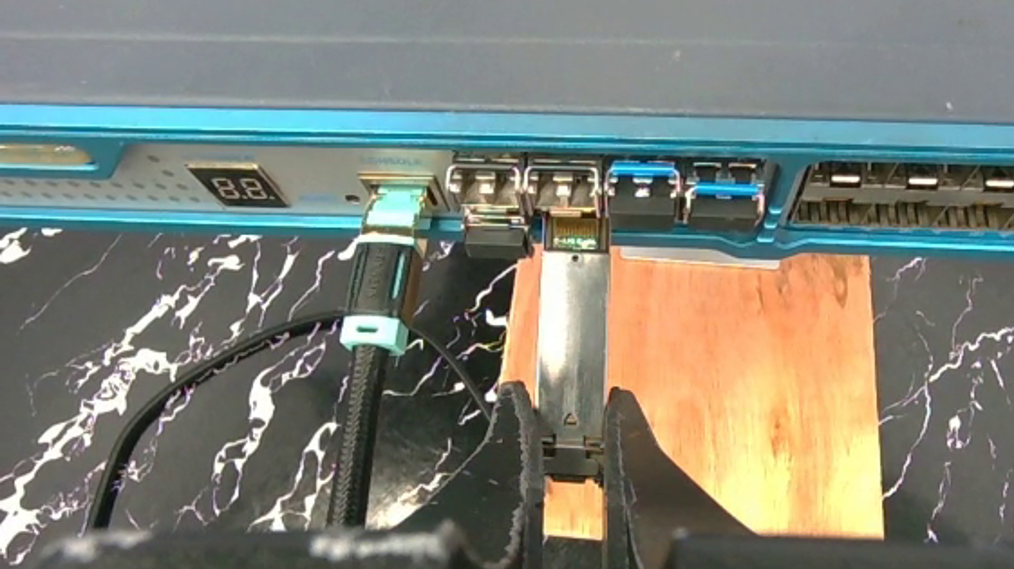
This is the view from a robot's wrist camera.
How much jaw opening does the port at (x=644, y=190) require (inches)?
0.5 inches
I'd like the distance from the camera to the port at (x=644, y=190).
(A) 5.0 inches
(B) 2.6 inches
A
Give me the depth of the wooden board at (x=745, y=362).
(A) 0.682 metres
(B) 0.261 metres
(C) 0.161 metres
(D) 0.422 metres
D
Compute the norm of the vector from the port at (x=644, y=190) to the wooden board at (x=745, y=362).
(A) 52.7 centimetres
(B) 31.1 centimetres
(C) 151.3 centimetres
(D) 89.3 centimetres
B
